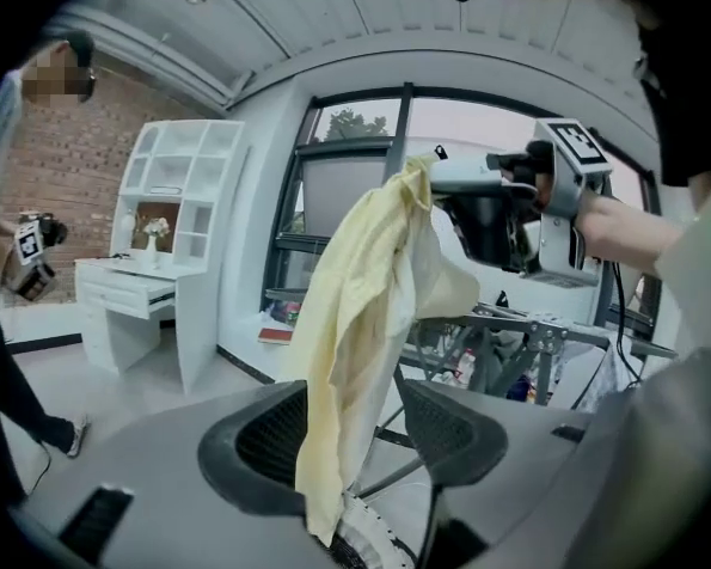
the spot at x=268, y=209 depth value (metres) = 1.29
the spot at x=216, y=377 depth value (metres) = 1.01
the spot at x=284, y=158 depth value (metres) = 1.29
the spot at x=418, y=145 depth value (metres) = 1.09
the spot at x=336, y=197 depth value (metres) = 1.33
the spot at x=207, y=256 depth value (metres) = 1.01
